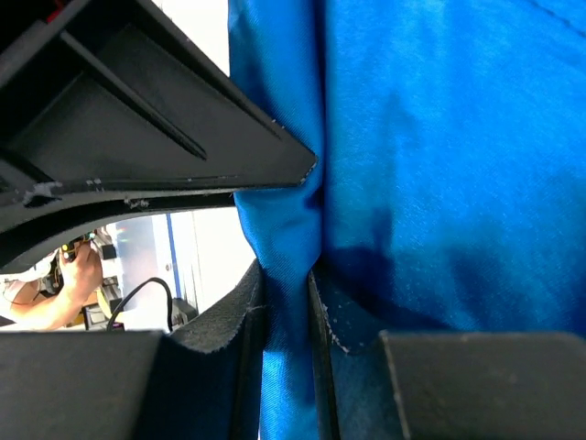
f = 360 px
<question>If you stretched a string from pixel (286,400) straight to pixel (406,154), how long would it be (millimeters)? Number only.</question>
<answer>97</answer>
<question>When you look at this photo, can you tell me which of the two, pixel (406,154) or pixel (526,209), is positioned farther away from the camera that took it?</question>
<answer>pixel (406,154)</answer>
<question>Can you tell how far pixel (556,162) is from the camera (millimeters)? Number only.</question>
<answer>82</answer>
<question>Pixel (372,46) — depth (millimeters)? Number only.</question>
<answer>111</answer>
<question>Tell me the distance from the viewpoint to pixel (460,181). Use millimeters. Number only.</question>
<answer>98</answer>
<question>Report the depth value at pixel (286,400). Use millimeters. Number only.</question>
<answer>132</answer>
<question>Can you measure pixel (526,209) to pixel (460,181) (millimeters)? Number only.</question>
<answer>18</answer>
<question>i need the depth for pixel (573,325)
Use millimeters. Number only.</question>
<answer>82</answer>
